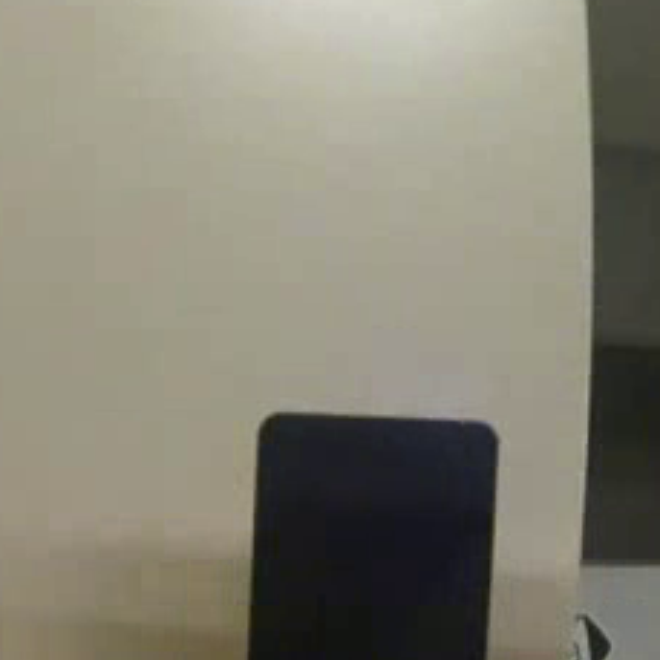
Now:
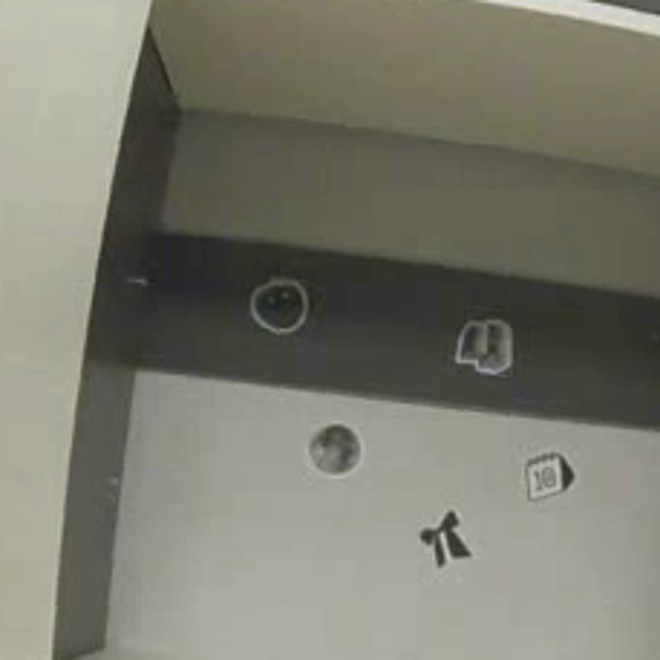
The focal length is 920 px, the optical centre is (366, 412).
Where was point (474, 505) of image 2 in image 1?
out of view
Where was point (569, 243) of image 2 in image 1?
hidden
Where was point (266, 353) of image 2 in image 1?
hidden
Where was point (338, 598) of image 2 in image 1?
out of view
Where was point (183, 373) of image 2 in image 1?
out of view
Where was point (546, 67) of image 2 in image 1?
out of view
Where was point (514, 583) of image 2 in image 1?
out of view
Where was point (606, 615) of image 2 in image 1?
out of view
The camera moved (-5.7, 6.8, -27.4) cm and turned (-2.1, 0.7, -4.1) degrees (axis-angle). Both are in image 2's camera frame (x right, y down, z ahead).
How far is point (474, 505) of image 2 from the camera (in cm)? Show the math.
In image 1: out of view, so can't triangulate
Estimated depth ~ 72.5 cm
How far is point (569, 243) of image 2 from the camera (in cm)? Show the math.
In image 1: hidden, so can't triangulate
Estimated depth ~ 71.5 cm
